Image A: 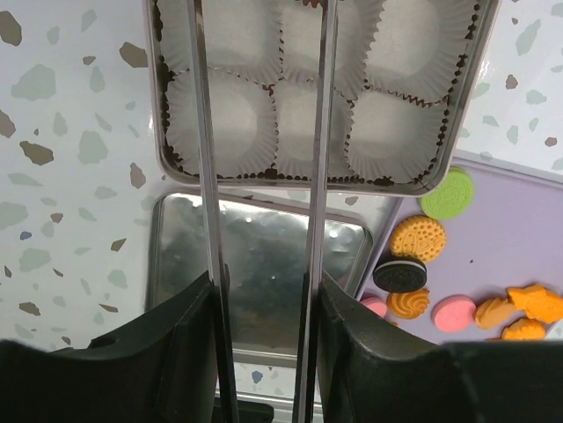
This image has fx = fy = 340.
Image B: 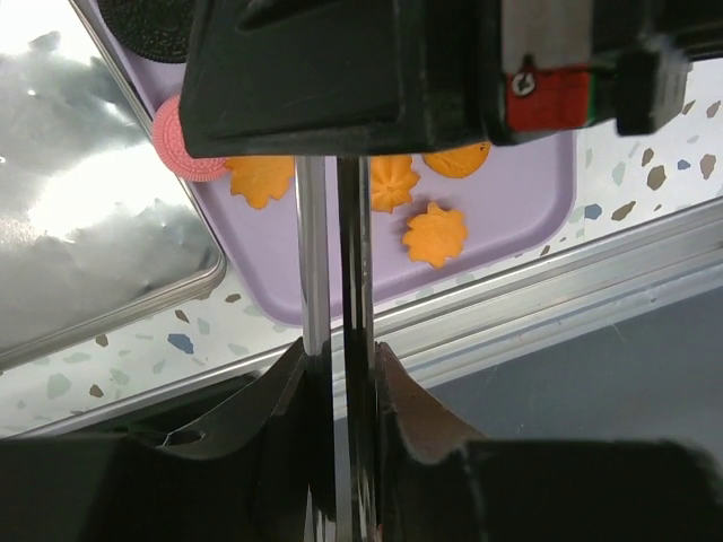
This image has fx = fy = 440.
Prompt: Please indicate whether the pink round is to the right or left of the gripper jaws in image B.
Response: left

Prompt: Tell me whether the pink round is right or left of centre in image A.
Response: right

